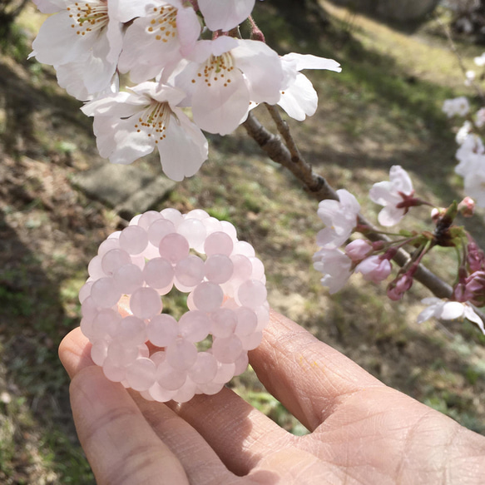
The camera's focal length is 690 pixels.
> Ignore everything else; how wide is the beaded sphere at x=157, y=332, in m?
0.053
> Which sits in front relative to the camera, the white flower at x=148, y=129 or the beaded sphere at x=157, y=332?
white flower
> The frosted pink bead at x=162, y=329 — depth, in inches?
7.6
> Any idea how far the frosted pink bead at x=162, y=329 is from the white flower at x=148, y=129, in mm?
58
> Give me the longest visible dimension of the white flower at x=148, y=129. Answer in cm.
3.1
